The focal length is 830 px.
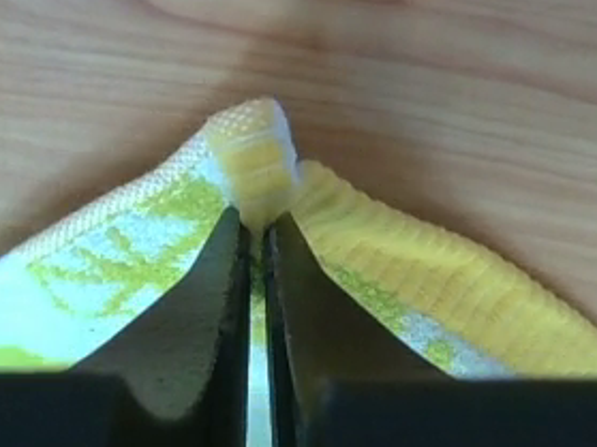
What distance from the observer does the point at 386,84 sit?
14.5 centimetres

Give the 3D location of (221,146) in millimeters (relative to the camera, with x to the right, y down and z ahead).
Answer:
(-14, -14, 145)

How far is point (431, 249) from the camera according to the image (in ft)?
0.543

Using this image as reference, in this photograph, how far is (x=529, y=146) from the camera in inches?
6.04

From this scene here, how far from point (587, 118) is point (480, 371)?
6.2 centimetres

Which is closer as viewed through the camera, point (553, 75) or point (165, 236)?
point (553, 75)

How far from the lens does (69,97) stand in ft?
0.491

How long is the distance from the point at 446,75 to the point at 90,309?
89 mm

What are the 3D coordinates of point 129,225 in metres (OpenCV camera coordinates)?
(-0.033, 0.000, 0.162)

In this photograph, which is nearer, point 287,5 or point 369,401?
point 369,401

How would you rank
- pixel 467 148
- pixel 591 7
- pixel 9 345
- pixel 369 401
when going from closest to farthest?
pixel 369 401
pixel 591 7
pixel 467 148
pixel 9 345

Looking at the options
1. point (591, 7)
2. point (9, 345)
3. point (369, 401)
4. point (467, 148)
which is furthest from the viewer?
point (9, 345)

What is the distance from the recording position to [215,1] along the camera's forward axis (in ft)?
0.440

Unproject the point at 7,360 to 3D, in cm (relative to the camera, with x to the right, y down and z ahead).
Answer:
(-6.6, 3.1, 18.9)

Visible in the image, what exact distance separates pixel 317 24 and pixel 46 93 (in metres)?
0.052

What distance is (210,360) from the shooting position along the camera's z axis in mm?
82

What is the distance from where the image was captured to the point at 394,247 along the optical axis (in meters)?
0.163

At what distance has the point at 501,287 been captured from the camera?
0.174 meters

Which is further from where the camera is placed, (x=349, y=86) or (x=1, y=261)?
(x=1, y=261)

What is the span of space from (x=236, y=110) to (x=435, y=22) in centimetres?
3.8

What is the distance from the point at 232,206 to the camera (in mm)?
143

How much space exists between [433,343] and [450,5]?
7.5cm

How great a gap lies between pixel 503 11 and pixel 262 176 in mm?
50
